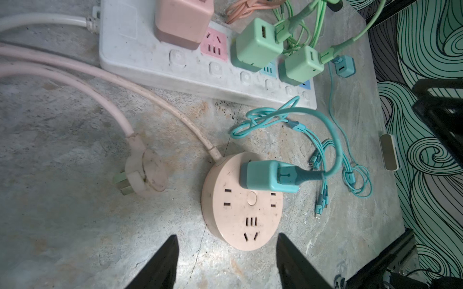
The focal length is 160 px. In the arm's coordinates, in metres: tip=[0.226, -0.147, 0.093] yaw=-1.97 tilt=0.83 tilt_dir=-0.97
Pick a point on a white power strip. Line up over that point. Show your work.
White power strip: pixel (158, 64)
Going straight down, the gripper lands at: (182, 217)
Error right in the picture ≈ -0.038 m
Error up in the picture ≈ 0.132 m
Picture right, in the arm's axes = (cos(yaw), sin(yaw)) = (cos(-1.97), sin(-1.97)) = (-0.389, -0.921)
Picture up, in the arm's axes = (-sin(yaw), cos(yaw)) = (0.921, -0.389)
Move = error right × picture right + error up × picture up = -0.038 × (-0.389, -0.921) + 0.132 × (0.921, -0.389) = (0.136, -0.016) m
Goal = tip + move = (0.226, -0.147) + (0.136, -0.016) = (0.362, -0.163) m
Length of the move = √(0.136² + (-0.016)²) = 0.137 m
Lined up to begin with (within 0.02 m)? 0.137 ≥ 0.02, so no
